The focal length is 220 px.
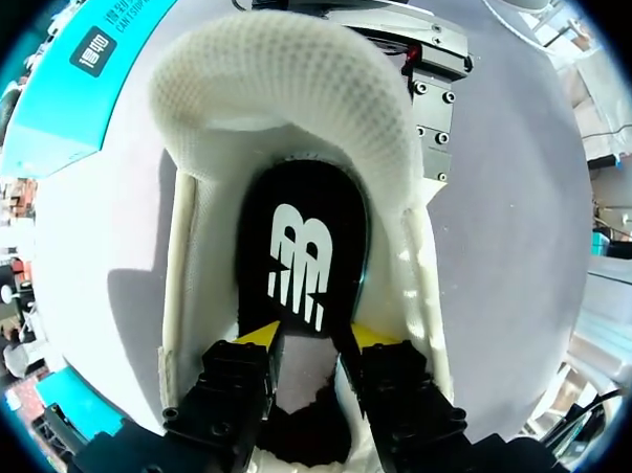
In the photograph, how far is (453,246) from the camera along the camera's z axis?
13.3 cm

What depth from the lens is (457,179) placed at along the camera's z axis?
0.427 ft

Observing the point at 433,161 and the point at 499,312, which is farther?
the point at 499,312

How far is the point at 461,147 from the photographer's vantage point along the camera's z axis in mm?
129

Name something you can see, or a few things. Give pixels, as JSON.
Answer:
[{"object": "black insole", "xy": [299, 245]}]

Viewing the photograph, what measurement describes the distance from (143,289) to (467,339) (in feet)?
0.91

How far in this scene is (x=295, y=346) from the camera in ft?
0.46

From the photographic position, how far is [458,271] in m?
0.13

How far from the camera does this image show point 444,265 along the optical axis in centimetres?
13.4

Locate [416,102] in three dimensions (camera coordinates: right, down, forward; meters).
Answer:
(0.042, -0.057, 0.074)

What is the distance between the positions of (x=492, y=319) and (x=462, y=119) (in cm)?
16.5

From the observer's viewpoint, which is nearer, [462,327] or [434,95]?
[434,95]

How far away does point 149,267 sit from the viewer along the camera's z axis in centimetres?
14.4

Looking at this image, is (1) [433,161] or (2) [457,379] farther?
(2) [457,379]

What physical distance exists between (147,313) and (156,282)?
3.8 cm

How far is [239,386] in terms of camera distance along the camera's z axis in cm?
6.1

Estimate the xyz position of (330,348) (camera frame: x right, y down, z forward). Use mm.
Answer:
(10, 78, 140)

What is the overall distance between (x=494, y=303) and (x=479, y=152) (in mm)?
123
